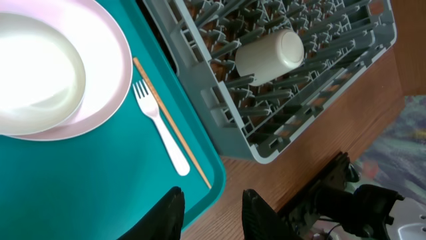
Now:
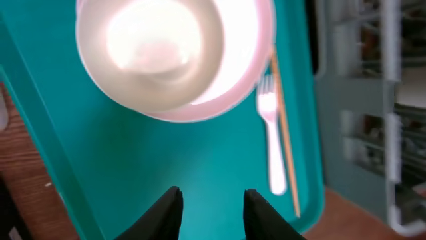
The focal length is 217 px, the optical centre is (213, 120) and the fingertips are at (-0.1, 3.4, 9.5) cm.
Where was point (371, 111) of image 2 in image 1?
[212, 84]
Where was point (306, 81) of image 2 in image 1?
[174, 80]
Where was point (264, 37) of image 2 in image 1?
[125, 53]
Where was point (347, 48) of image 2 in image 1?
[182, 47]
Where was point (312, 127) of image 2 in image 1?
[191, 112]
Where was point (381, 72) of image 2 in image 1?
[202, 56]
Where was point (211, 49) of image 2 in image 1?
[79, 73]
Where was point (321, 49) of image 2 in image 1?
[171, 53]
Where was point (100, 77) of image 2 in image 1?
out of view
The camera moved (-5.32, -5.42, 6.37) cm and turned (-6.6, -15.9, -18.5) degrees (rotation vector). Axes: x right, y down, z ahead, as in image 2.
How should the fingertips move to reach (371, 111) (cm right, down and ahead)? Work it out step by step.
Same point in image 1: (212, 84)
Lens distortion: small
Corrected for the turn = (212, 84) rotated by (6.6, 15.9, 18.5) degrees = (290, 67)
Disparity in x = 290 - 371 = -81 px
Pixels from centre = 290 - 213 = 77 px
Depth = (focal length · move right - pixels from centre · move ahead) / disparity = (217 · (-5.32) - 77 · 6.37) / (-81) = (-1154.44 - 490.49) / (-81) = -1644.93 / (-81) = 20.3 cm
Right of the camera ≈ 15.0 cm
Down from the camera ≈ -0.8 cm
From the fingertips = (right, down, depth) - fingertips = (15.0, -0.8, 20.3) - (-0.1, 3.4, 9.5) = (15.1, -4.2, 10.8) cm
Would closing now pinch that exact spot? no
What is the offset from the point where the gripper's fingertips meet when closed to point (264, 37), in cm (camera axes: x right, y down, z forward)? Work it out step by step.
Same point in image 1: (125, 53)
Lens distortion: small
Corrected for the turn = (125, 53) rotated by (6.6, 15.9, 18.5) degrees = (215, 14)
Disparity in x = 215 - 264 = -49 px
Pixels from centre = 215 - 213 = 2 px
Depth = (focal length · move right - pixels from centre · move ahead) / disparity = (217 · (-5.32) - 2 · 6.37) / (-49) = (-1154.44 - 12.74) / (-49) = -1167.18 / (-49) = 23.8 cm
Right of the camera = (x - centre x) · depth / focal length = (264 - 213) · 23.8 / 217 = 5.6 cm
Down from the camera = (y - centre y) · depth / focal length = (37 - 120) · 23.8 / 217 = -9.1 cm
From the fingertips = (right, down, depth) - fingertips = (5.6, -9.1, 23.8) - (-0.1, 3.4, 9.5) = (5.7, -12.5, 14.3) cm
Would closing now pinch that exact spot? no
